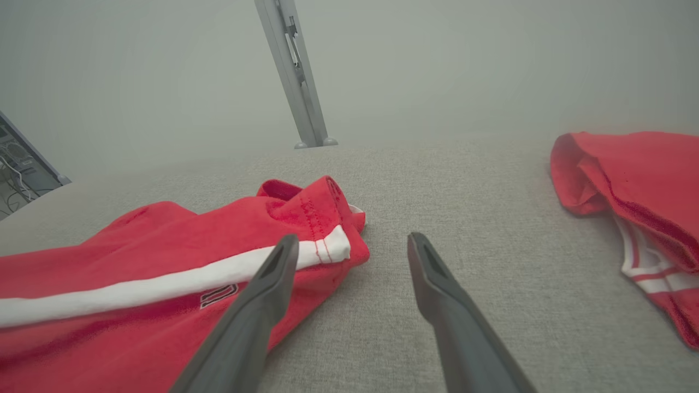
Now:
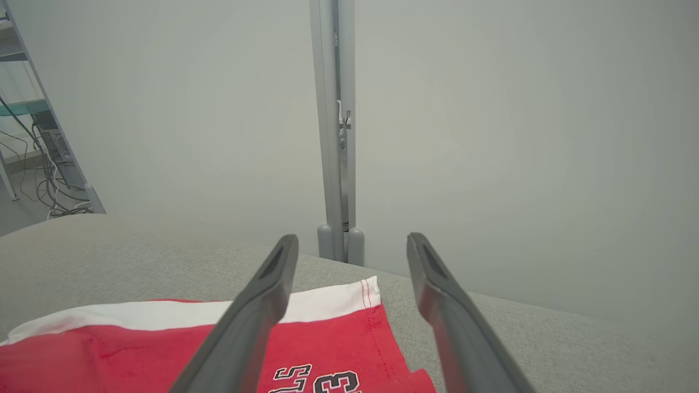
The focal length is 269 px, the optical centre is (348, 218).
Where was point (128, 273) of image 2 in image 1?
[139, 195]
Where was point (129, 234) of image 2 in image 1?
[123, 180]
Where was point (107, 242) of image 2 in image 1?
[107, 189]
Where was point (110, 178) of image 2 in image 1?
[73, 165]
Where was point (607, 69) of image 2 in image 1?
out of view
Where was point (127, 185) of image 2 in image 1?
[94, 168]
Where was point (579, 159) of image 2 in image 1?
[491, 19]
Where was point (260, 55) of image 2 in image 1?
out of view
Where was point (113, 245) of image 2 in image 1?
[114, 188]
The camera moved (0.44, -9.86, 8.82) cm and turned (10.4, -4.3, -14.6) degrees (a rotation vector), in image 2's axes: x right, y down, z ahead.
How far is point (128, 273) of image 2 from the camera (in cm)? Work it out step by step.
Match in image 1: (139, 195)
Lens distortion: small
Corrected for the turn = (139, 195) rotated by (-10.4, 4.3, 14.6) degrees = (178, 197)
Parallax in y = 197 - 273 = -76 px
Pixels from centre = 197 - 218 = -21 px
Depth = (focal length * move down - pixels from centre * move ahead) / parallax = (269 * (-9.86) - (-21) * 8.82) / (-76) = (-2652.34 - (-185.22)) / (-76) = -2467.12 / (-76) = 32.5 cm
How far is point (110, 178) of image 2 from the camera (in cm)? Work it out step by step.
Match in image 1: (73, 165)
Lens distortion: too large to triangulate
Depth: about 93.3 cm
